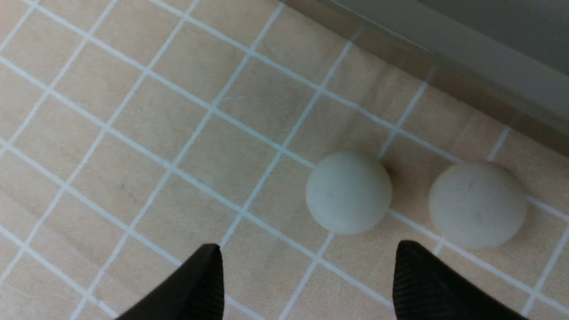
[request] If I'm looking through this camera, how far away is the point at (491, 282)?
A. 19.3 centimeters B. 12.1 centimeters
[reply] A
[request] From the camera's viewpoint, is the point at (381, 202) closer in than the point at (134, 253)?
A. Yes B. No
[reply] A
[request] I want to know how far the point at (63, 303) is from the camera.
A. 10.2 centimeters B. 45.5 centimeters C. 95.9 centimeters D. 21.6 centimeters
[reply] D
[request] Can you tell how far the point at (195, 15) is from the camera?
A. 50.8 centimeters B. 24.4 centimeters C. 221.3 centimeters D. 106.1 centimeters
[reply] B
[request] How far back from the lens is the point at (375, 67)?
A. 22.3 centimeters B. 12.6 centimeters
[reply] A
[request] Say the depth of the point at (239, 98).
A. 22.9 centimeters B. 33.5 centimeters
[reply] A
